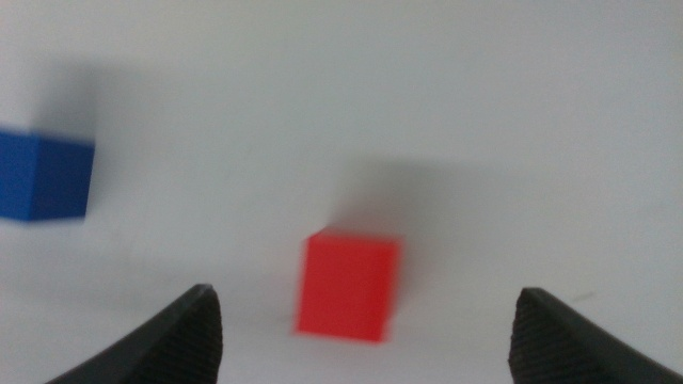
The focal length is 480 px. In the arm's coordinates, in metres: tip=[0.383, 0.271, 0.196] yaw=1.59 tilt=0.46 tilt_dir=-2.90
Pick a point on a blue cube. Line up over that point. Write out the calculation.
Blue cube: pixel (46, 161)
Spot straight below the gripper: (380, 284)
Error right in the picture ≈ -0.193 m
Error up in the picture ≈ 0.068 m
Picture right, in the arm's axes = (cos(yaw), sin(yaw)) = (cos(1.59), sin(1.59)) = (-0.019, 1.000)
Picture up, in the arm's axes = (-sin(yaw), cos(yaw)) = (-1.000, -0.019)
Move = error right · picture right + error up · picture up = -0.193 · (-0.019, 1.000) + 0.068 · (-1.000, -0.019) = (-0.064, -0.194) m
New position = tip + move = (0.383, 0.271) + (-0.064, -0.194) = (0.319, 0.077) m
Length of the move = √((-0.064)² + (-0.194)²) = 0.204 m
Lined up already (within 0.02 m)? 0.204 ≥ 0.02, so no
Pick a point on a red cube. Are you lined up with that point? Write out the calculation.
Red cube: pixel (352, 260)
Spot straight below the gripper: (380, 284)
Error right in the picture ≈ -0.013 m
Error up in the picture ≈ 0.011 m
Picture right, in the arm's axes = (cos(yaw), sin(yaw)) = (cos(1.59), sin(1.59)) = (-0.019, 1.000)
Picture up, in the arm's axes = (-sin(yaw), cos(yaw)) = (-1.000, -0.019)
Move = error right · picture right + error up · picture up = -0.013 · (-0.019, 1.000) + 0.011 · (-1.000, -0.019) = (-0.011, -0.013) m
New position = tip + move = (0.383, 0.271) + (-0.011, -0.013) = (0.372, 0.258) m
Length of the move = √((-0.011)² + (-0.013)²) = 0.017 m
Lined up (within 0.02 m)? 0.017 < 0.02, so yes
